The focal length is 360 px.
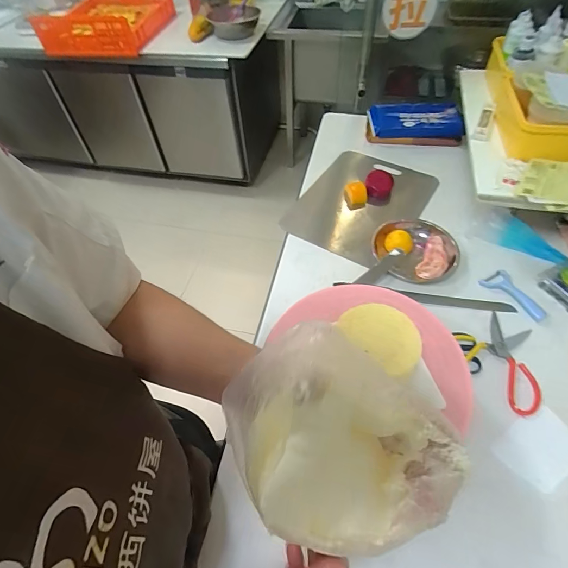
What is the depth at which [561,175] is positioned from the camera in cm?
71.8

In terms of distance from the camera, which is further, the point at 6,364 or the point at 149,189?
the point at 149,189

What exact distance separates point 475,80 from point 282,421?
1194mm

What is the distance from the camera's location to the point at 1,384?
0.659 ft

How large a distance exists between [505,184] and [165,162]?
2091 mm

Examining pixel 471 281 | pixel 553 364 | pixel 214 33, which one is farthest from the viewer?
pixel 214 33

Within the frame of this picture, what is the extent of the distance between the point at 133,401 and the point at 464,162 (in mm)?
1097

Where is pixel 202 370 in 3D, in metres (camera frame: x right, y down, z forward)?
(-0.073, 0.077, 0.316)

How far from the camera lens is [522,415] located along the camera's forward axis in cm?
60.0

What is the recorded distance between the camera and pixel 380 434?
0.219 meters

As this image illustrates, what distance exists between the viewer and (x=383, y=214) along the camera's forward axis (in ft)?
3.329

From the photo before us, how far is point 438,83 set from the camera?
2.252m

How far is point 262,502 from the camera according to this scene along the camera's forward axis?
17.9 centimetres

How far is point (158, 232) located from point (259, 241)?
24.98 inches

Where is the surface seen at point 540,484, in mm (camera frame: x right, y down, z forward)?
(387, 302, 536)

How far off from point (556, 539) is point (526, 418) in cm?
16.7

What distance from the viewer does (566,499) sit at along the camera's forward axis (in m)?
0.519

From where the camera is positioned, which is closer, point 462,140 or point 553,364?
point 553,364

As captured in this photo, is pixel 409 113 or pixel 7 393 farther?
pixel 409 113

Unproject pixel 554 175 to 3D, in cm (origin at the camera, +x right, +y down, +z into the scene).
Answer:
(54.8, -22.1, 72.1)

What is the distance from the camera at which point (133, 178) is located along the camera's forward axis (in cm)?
265.7

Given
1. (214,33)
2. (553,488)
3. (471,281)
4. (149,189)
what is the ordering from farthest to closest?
(149,189) > (214,33) > (471,281) > (553,488)

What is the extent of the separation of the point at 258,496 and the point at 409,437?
3.74 inches
